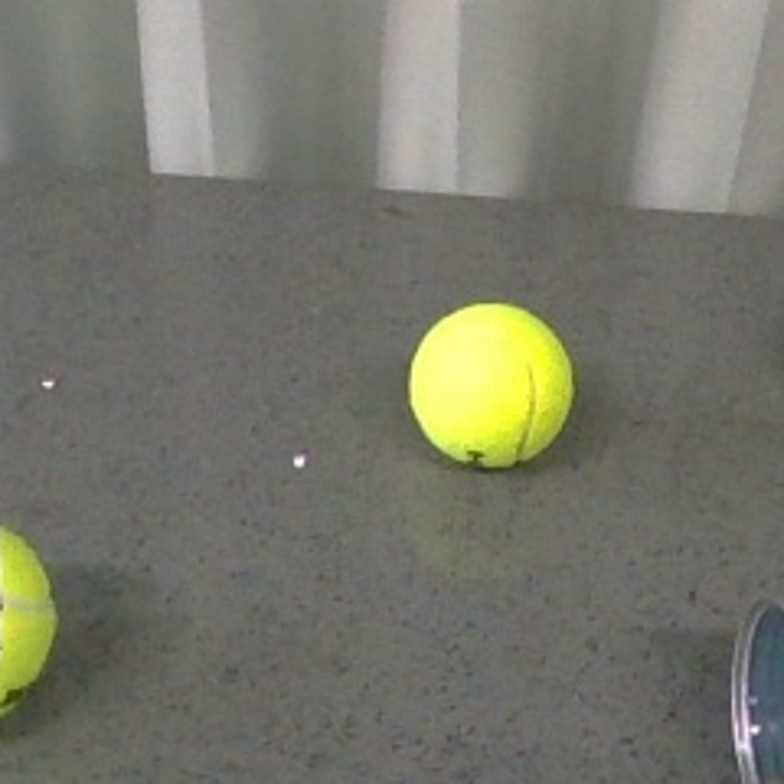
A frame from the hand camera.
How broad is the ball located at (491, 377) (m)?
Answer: Around 0.067 meters
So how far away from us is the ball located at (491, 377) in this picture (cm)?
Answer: Around 52.6 centimeters
